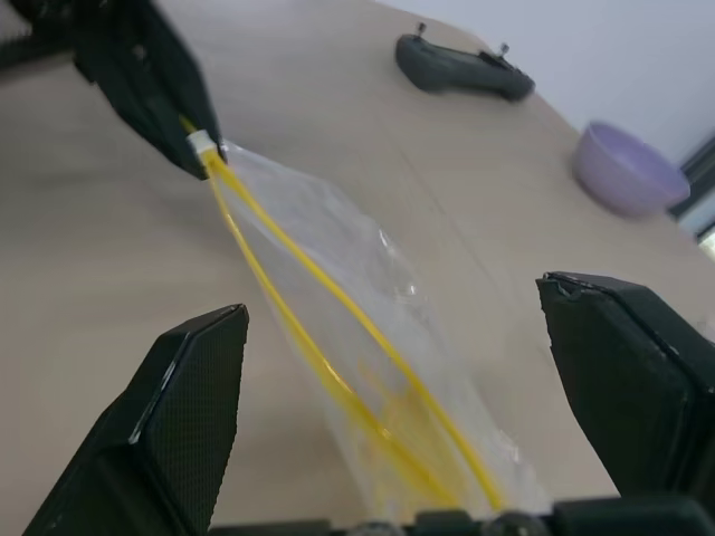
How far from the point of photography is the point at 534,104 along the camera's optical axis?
630mm

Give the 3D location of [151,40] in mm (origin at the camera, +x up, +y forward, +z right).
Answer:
(93, 181, -84)

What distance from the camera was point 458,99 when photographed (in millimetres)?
530

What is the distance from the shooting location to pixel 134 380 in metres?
0.068

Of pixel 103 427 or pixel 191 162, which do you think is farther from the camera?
pixel 191 162

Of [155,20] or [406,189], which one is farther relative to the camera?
[406,189]

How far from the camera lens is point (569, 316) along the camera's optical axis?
8.6cm

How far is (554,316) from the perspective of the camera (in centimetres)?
9.3

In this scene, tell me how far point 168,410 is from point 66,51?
0.183 metres

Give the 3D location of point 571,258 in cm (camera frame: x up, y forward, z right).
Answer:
(0.6, 37.2, 18.4)

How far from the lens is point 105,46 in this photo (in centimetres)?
17.9

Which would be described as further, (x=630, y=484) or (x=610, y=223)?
(x=610, y=223)

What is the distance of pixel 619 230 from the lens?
0.451 metres

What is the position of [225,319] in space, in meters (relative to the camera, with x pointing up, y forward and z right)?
(-0.011, 0.091, -0.027)

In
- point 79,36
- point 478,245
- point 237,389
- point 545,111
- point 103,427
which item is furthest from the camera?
point 545,111

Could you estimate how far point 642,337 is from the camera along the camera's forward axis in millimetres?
66

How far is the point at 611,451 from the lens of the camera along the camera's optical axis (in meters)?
0.073

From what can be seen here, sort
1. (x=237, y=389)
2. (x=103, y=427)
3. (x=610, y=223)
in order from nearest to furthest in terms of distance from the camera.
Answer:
(x=103, y=427), (x=237, y=389), (x=610, y=223)

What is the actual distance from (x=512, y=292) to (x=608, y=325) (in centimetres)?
24.7

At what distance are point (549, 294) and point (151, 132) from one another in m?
0.172

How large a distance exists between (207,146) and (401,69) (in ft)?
1.315

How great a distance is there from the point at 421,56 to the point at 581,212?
0.799 feet
